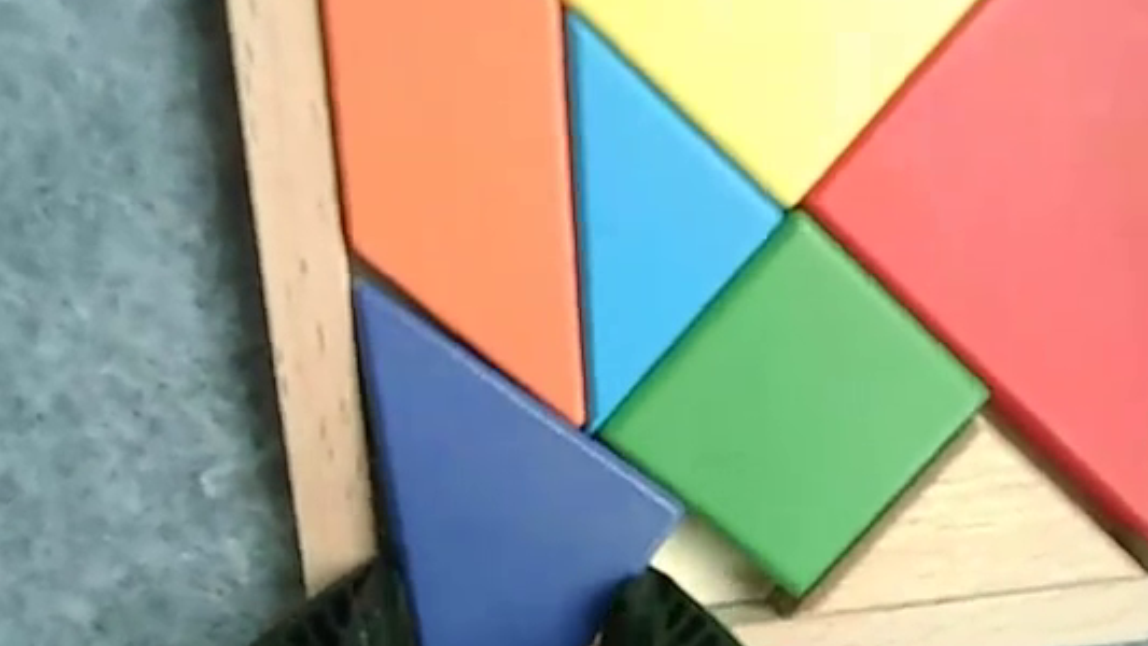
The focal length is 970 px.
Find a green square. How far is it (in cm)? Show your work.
Pixel: (804, 399)
Endpoints: (704, 516), (893, 300)
Span in pixels = sqrt((893 - 704)**2 + (516 - 300)**2) = 287 px
Actual span ~ 3.4 cm
Distance = focal length * actual span / span in pixels = 970 * 3.4 / 287 = 11.5 cm
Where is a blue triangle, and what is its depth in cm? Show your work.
Pixel: (675, 218)
Endpoints: (581, 221), (778, 210)
Span in pixels = sqrt((778 - 581)**2 + (221 - 210)**2) = 197 px
Actual span ~ 2.3 cm
Distance = focal length * actual span / span in pixels = 970 * 2.3 / 197 = 11.3 cm
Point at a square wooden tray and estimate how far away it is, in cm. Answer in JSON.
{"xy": [991, 567], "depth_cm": 12.6}
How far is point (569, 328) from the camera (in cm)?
11.1
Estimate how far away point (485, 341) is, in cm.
10.9
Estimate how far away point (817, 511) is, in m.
0.120
